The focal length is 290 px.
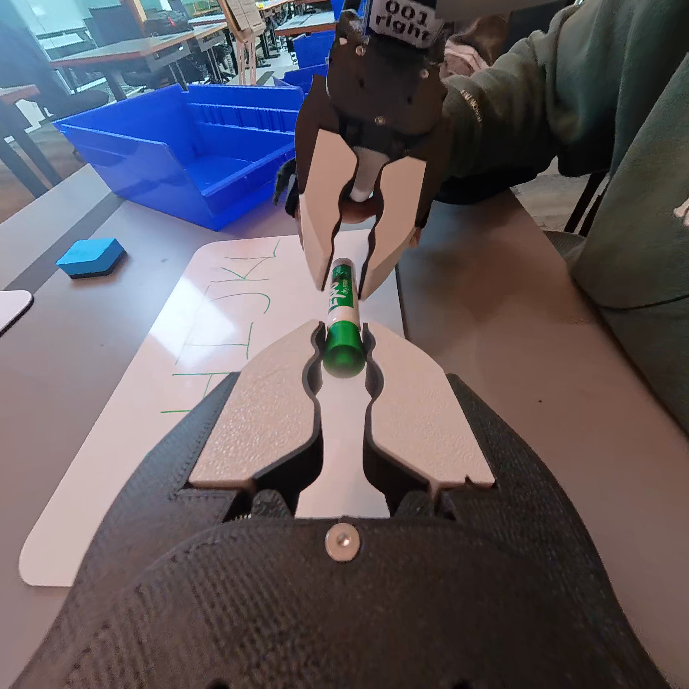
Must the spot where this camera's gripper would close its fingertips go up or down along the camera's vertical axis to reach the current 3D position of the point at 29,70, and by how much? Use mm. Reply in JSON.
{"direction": "up", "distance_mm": 2422}

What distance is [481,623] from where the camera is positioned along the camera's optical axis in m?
0.041

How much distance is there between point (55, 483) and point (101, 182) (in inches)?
22.71

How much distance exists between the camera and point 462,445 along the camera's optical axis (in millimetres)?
71

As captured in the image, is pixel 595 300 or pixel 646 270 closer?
pixel 646 270

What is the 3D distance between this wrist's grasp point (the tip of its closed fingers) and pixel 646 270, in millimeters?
212

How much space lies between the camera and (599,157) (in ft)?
1.074

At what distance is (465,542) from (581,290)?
0.927 feet

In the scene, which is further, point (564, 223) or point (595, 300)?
point (564, 223)

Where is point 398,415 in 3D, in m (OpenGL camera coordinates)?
(0.015, -0.020, -0.080)

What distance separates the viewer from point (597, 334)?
0.220 m

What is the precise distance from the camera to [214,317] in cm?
27.1

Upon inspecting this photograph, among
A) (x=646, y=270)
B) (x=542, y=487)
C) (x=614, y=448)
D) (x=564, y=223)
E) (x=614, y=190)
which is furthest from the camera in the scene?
(x=564, y=223)

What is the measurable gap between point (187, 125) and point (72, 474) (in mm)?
600

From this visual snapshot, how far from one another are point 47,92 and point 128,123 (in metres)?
3.890

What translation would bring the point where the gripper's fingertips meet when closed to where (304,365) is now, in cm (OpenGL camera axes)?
(-1.3, -1.6, 4.7)

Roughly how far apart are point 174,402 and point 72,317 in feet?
0.594

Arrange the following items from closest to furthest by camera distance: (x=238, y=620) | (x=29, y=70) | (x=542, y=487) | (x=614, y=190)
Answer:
1. (x=238, y=620)
2. (x=542, y=487)
3. (x=614, y=190)
4. (x=29, y=70)

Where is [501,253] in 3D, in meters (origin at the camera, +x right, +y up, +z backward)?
(0.158, 0.092, -0.292)

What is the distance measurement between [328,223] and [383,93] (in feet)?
0.276

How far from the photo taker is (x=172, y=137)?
0.515m

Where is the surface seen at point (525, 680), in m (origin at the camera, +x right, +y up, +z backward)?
(0.023, -0.043, -0.037)

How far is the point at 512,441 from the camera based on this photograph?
0.073 m

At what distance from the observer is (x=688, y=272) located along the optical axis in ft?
0.558

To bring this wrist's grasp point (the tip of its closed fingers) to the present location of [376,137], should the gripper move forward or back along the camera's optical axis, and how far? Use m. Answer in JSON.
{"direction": "forward", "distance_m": 0.037}

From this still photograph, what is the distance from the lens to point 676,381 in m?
0.174

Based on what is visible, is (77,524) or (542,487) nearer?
(542,487)
